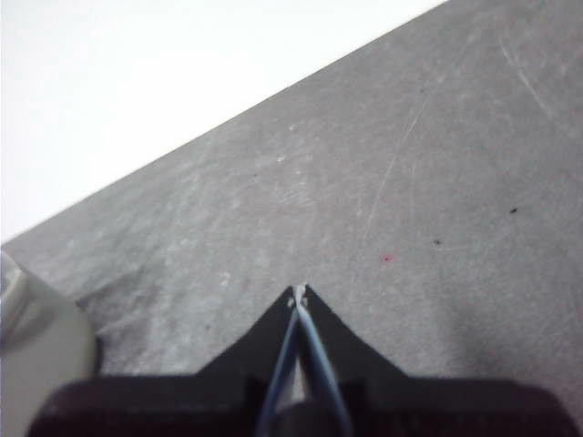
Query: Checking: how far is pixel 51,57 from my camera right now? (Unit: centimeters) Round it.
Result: 71 cm
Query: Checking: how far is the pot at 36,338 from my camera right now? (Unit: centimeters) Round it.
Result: 30 cm
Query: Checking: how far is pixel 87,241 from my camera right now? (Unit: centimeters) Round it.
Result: 65 cm
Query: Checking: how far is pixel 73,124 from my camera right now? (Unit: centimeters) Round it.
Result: 78 cm
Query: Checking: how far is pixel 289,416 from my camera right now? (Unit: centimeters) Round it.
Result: 9 cm
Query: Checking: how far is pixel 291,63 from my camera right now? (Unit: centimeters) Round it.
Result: 73 cm
